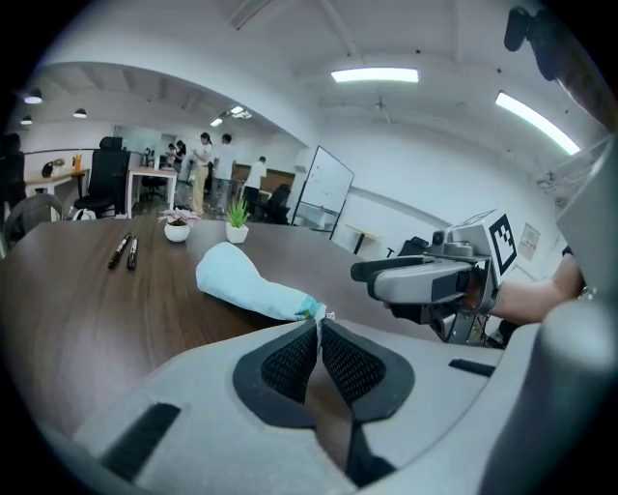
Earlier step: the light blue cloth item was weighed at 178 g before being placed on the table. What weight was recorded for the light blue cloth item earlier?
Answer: 178 g
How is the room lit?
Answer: The room is brightly lit, with long white light fixtures on the ceiling.
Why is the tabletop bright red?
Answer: It isn't red; it's dark brown.
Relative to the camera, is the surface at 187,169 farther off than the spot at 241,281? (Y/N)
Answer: Y
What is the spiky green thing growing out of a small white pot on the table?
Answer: Plant
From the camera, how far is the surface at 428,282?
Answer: 4.6in
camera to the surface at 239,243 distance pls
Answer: 15.8in
